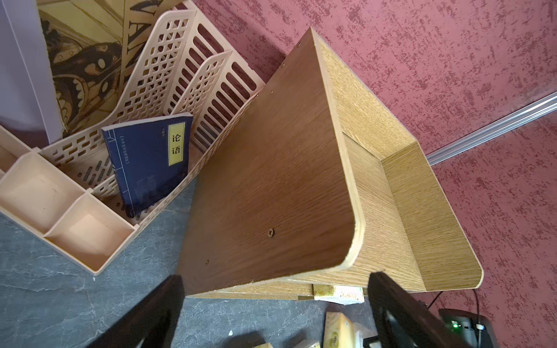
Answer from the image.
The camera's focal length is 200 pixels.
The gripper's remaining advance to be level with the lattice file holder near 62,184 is 7.6in.
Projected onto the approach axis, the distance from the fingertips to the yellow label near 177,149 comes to 11.7in.
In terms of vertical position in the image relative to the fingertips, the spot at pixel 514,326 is further down.
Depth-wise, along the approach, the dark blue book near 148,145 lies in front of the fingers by 9.7in.
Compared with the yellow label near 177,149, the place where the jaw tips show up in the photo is lower.
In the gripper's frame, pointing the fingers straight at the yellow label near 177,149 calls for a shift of 7.6in left and 1.8in down.
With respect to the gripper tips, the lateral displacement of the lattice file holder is 12.7in left.
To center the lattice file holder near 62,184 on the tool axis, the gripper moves 12.7in left and 2.4in down.
